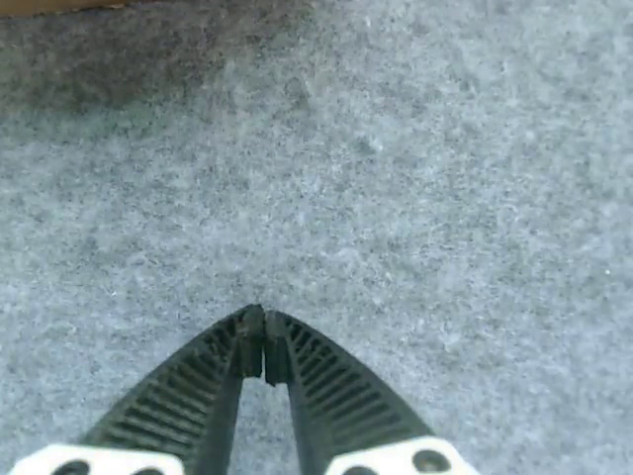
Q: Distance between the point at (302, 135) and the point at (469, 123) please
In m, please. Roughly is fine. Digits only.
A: 0.06
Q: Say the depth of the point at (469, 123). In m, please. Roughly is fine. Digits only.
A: 0.15
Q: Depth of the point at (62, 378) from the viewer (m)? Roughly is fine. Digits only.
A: 0.16
